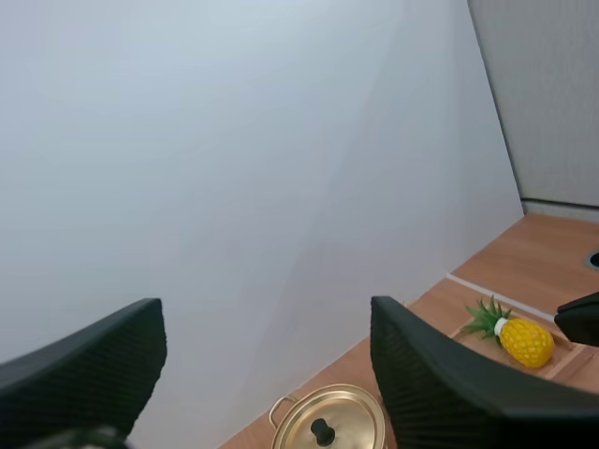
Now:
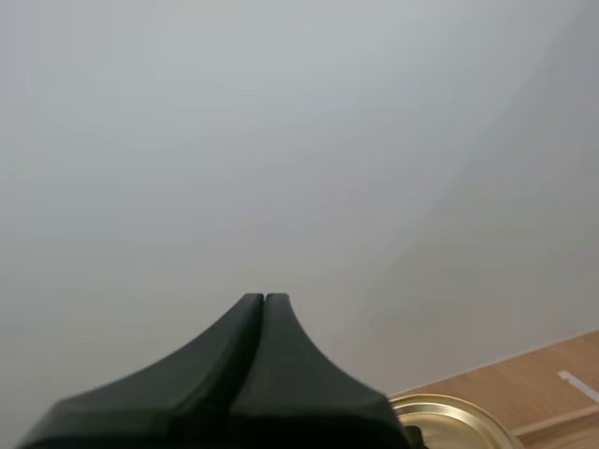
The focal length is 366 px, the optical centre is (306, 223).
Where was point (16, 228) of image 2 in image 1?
out of view
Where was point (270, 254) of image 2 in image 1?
[215, 313]
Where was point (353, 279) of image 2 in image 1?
[287, 313]
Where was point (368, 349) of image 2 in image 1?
[310, 362]
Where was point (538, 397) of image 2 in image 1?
hidden
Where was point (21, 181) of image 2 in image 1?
out of view
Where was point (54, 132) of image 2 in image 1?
out of view
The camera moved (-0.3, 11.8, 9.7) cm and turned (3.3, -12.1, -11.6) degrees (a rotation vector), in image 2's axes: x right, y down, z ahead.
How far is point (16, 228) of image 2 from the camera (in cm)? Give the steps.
Same point in image 1: out of view, so can't triangulate
Estimated depth ~ 46.0 cm
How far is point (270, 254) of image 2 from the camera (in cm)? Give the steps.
Same point in image 1: (215, 313)
Lens distortion: small
Corrected for the turn = (215, 313) rotated by (-3.3, 12.1, 11.6) degrees = (275, 320)
Parallax in y = 320 - 254 = 66 px
Pixels from centre = 320 - 223 = 97 px
Depth = (focal length * move down - pixels from centre * move ahead) / parallax = (366 * 11.8 - 97 * 9.7) / 66 = (4318.8 - 940.9) / 66 = 3377.9 / 66 = 51.2 cm
